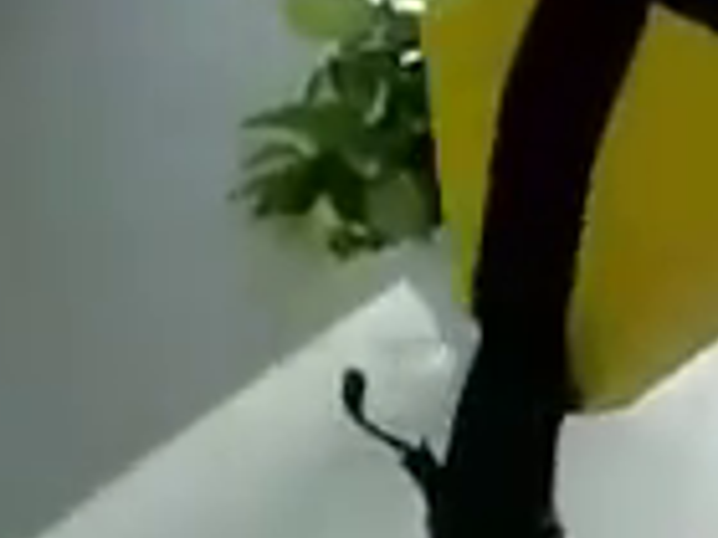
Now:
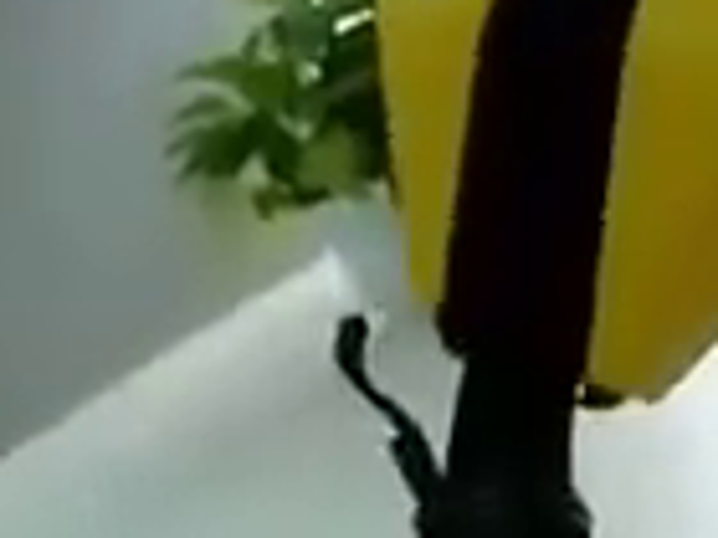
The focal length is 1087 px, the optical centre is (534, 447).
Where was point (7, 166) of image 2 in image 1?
[104, 185]
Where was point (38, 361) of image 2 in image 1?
[144, 376]
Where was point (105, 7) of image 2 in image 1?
[191, 25]
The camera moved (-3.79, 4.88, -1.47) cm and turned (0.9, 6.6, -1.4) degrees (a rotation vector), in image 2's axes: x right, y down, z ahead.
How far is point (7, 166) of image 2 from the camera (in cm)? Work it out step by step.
Match in image 1: (104, 185)
Lens distortion: too large to triangulate
Estimated depth ≈ 238.1 cm
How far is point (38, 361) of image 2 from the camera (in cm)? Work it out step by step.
Match in image 1: (144, 376)
Lens distortion: too large to triangulate
Estimated depth ≈ 255.4 cm
